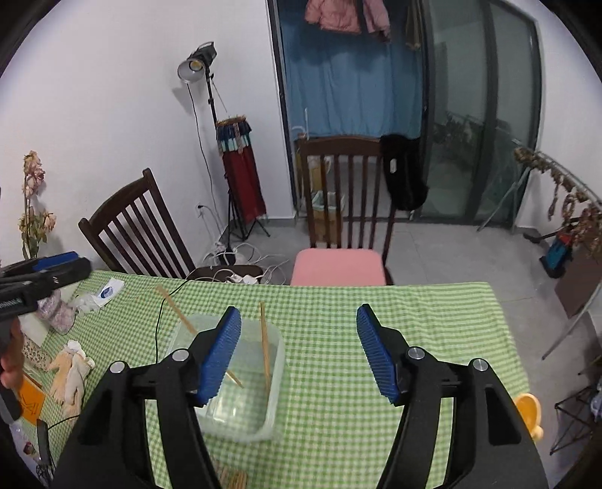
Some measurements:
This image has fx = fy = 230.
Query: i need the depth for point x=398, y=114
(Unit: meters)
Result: 2.243 meters
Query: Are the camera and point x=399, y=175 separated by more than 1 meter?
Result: No
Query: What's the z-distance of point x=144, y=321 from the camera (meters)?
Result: 0.478 meters
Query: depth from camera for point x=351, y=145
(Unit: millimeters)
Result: 785 millimeters
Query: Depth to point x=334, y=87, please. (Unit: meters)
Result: 2.229 meters
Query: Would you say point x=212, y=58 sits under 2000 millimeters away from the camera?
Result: Yes
